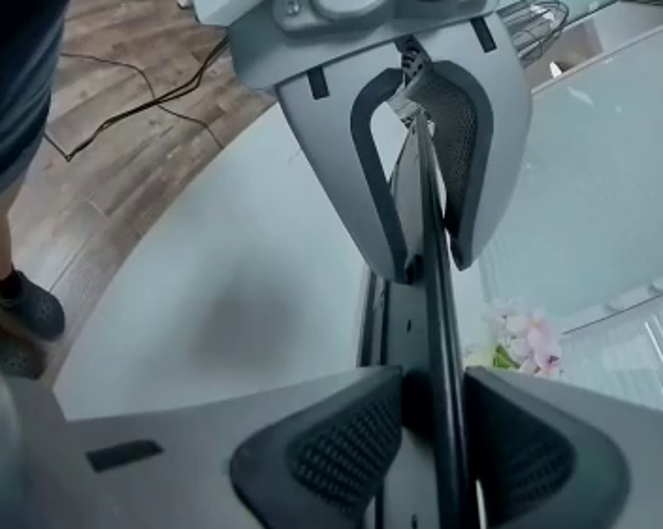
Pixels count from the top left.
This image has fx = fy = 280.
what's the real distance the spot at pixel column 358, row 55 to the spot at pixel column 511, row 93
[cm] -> 6.6cm
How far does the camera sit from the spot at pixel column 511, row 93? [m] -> 0.089m
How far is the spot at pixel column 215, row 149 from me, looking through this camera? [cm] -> 121.3cm
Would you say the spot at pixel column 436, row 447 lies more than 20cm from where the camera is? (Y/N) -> N
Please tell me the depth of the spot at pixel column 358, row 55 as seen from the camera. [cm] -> 9.5cm
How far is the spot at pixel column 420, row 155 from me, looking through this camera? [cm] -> 14.5cm
